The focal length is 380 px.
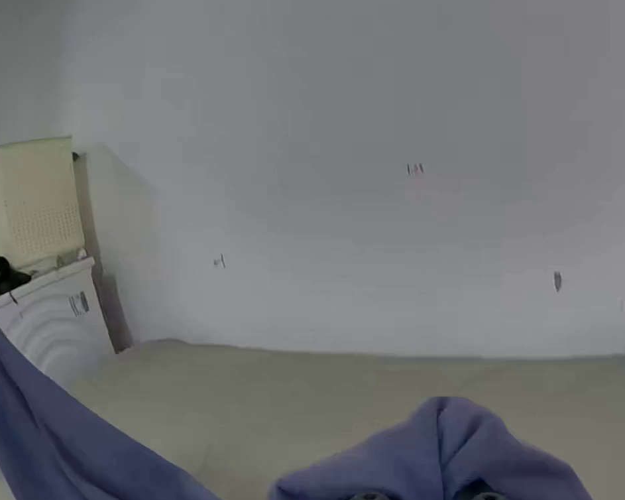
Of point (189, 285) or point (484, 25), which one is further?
point (189, 285)

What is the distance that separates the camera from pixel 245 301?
1175 millimetres

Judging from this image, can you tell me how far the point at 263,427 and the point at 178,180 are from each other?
838 millimetres

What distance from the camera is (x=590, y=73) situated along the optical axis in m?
0.640

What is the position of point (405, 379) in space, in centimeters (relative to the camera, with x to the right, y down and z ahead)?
(20.1, 28.9, 78.8)

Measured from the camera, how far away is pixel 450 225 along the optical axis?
852 mm

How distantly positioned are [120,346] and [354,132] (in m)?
1.335

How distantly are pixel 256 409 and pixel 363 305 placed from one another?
1.287 feet

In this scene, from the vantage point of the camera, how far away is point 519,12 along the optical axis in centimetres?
69.0

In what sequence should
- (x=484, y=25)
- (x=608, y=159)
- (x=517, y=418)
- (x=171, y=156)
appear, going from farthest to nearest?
(x=171, y=156)
(x=484, y=25)
(x=608, y=159)
(x=517, y=418)

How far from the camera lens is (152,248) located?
52.65 inches

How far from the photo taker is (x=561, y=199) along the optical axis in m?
0.722

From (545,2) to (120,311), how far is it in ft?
5.823

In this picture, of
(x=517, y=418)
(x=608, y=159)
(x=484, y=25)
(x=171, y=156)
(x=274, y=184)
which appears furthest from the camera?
(x=171, y=156)

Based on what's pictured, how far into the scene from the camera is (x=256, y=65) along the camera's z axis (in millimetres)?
1021

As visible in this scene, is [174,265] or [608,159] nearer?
[608,159]

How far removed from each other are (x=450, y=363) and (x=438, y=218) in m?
0.351

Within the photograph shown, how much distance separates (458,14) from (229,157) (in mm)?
718

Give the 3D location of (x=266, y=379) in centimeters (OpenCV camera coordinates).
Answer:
(-12.8, 31.8, 92.4)

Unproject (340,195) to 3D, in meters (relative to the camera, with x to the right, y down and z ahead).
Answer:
(0.067, -0.138, 0.969)

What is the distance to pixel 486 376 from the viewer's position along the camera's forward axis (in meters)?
0.721

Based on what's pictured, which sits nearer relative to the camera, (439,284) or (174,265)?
(439,284)

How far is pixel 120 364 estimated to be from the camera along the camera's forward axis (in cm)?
118.6
